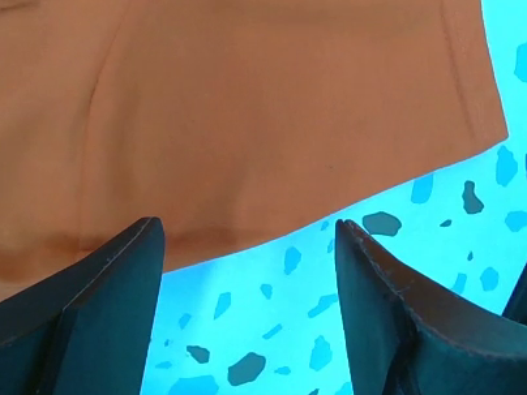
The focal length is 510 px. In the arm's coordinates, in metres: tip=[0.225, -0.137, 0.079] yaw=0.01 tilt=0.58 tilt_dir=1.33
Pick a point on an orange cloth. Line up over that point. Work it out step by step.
Orange cloth: pixel (213, 30)
Spot straight below the gripper: (227, 155)
Error right in the image ≈ -0.004 m
Error up in the image ≈ 0.052 m
Image right, in the arm's axes = (cos(yaw), sin(yaw)) = (cos(0.01), sin(0.01)) = (1.000, 0.010)
Image up, in the arm's axes = (-sin(yaw), cos(yaw)) = (-0.010, 1.000)
Move = error right * image right + error up * image up = -0.004 * (1.000, 0.010) + 0.052 * (-0.010, 1.000) = (-0.005, 0.052) m
New position = tip + move = (0.225, -0.137) + (-0.005, 0.052) = (0.220, -0.085) m
Length of the move = sqrt((-0.005)^2 + 0.052^2) = 0.052 m
Lined up before the move (within 0.02 m)? 0.052 >= 0.02, so no
